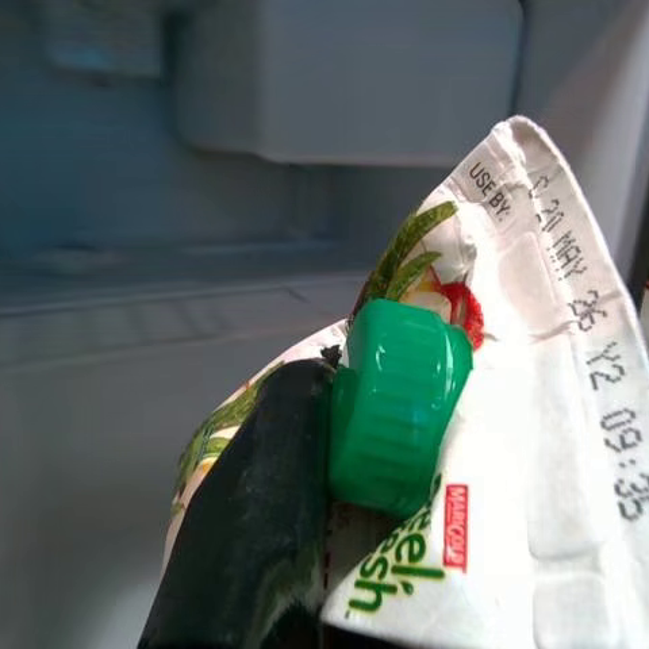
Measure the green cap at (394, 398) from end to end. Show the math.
Actual size ≈ 2.7 cm
Edges: (362, 504), (423, 308)
Size in pixels = √((423 - 362)² + (504 - 308)²) = 205 px
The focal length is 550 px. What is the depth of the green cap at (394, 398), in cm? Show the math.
Distance from the camera = focal length × actual size / size in pixels = 550 × 2.7 / 205 = 7.2 cm
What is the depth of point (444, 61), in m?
0.306
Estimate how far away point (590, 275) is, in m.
0.071
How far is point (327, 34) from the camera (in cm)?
26.6
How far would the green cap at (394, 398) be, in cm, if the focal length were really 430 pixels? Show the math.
Distance from the camera = focal length × actual size / size in pixels = 430 × 2.7 / 205 = 5.7 cm
